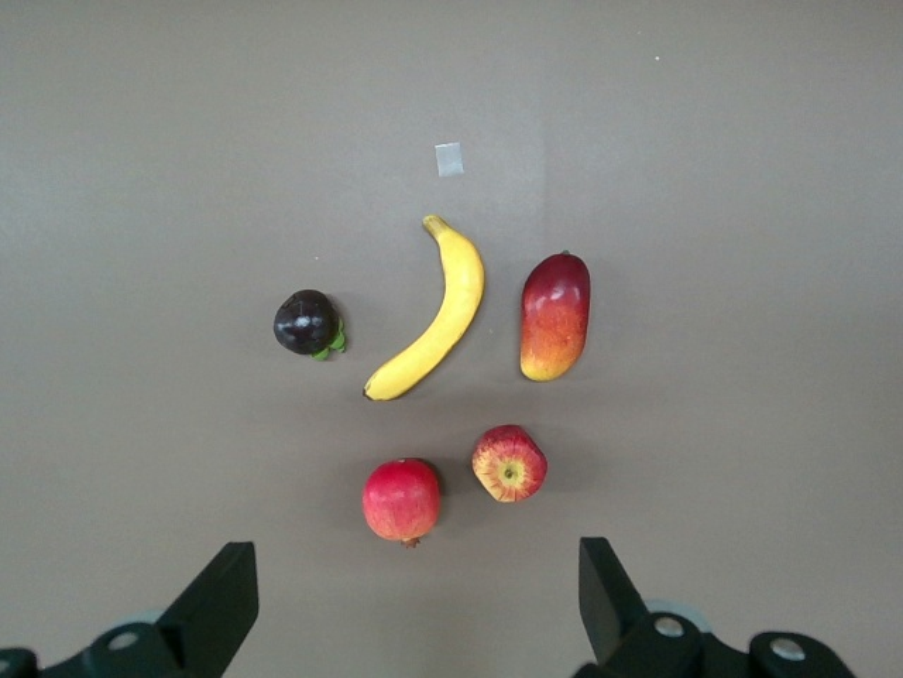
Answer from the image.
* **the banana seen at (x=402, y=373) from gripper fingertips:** 37 centimeters
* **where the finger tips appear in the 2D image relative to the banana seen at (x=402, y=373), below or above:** below
